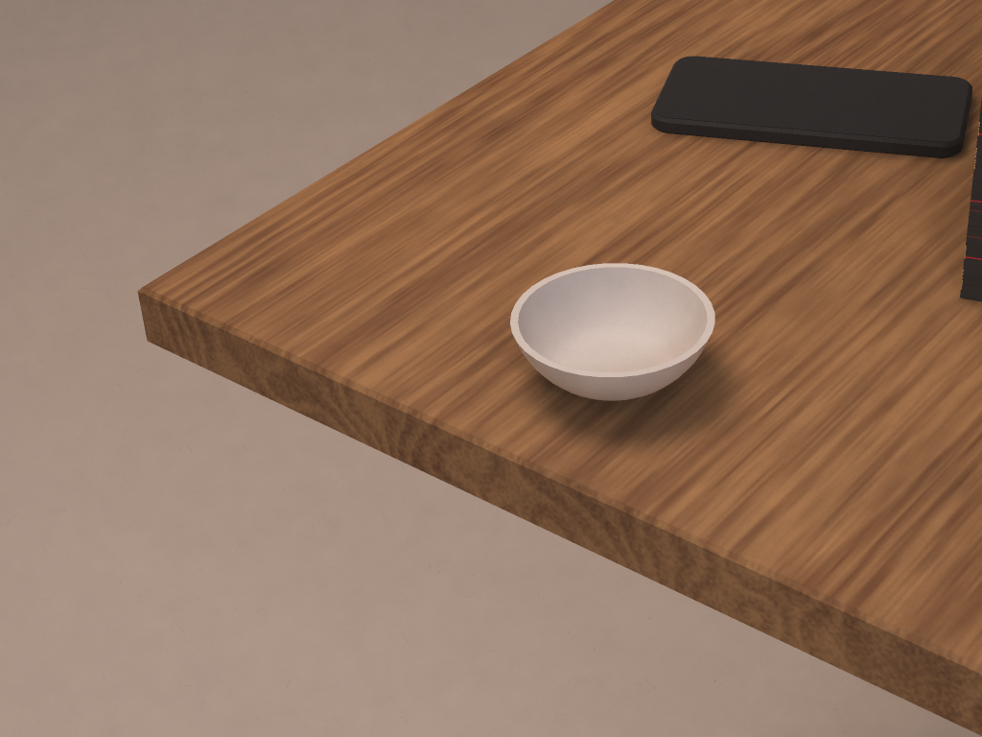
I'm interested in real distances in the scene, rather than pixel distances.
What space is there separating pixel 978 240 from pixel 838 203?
0.10 metres

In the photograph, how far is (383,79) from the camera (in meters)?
2.63

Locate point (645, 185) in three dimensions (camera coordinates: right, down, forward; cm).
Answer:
(7.0, -8.3, 84.7)

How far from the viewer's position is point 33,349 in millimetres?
2119

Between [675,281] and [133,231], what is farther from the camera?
[133,231]

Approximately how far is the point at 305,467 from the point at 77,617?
0.29 metres

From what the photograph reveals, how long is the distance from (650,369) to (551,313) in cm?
6.8

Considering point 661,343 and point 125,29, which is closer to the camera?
point 661,343

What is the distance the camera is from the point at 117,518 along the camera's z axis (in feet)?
6.12

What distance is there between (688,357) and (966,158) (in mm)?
234

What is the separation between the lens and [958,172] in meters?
0.84

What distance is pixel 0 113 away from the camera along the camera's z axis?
8.552 feet

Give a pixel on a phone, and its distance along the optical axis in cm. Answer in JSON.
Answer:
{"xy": [815, 106], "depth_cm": 88.2}

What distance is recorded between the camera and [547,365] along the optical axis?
691mm

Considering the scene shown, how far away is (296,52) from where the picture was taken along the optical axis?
271.6 cm

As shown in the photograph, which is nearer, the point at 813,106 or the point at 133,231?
the point at 813,106

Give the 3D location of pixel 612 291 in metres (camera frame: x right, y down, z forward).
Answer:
(0.049, -0.031, 0.746)

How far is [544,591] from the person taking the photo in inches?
68.59
